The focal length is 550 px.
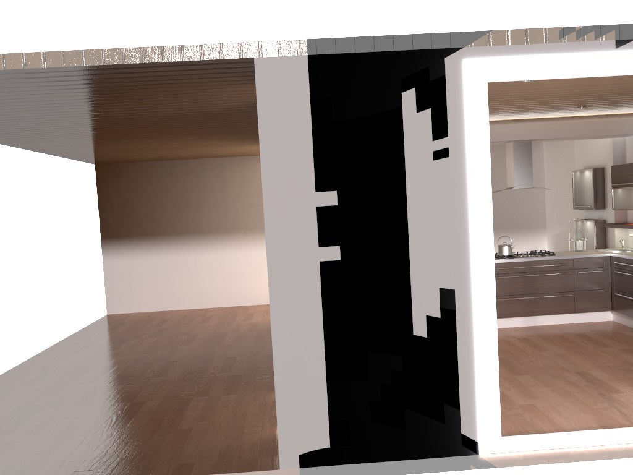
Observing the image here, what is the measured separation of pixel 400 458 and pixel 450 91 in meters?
2.45

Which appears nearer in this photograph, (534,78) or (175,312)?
(534,78)

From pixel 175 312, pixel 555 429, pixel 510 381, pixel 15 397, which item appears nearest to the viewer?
pixel 555 429

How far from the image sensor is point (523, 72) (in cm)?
359

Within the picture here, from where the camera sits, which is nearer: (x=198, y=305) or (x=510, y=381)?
(x=510, y=381)

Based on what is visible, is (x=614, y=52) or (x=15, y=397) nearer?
(x=614, y=52)

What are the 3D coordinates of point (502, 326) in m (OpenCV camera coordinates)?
(2.43, 1.17, 7.18)

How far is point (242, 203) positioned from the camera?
32.4 feet

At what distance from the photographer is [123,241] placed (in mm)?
9854

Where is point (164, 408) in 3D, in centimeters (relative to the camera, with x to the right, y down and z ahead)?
(-136, 154, 493)

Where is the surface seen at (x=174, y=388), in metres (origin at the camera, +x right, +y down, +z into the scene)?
(-1.43, 1.51, 5.49)

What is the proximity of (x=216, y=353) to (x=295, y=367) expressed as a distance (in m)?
3.36

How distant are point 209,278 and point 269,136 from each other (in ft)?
22.2

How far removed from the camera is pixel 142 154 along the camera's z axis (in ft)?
28.4

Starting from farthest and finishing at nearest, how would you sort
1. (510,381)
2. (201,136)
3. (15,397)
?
1. (201,136)
2. (15,397)
3. (510,381)

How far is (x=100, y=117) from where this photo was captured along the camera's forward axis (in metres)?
5.27

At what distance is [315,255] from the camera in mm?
3578

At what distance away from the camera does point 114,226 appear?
9833mm

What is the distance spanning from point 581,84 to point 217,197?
647 cm

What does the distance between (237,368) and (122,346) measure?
221 centimetres

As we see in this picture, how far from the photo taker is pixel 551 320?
284 inches

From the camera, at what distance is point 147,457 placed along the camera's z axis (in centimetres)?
395

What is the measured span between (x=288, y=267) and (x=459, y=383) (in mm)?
1378
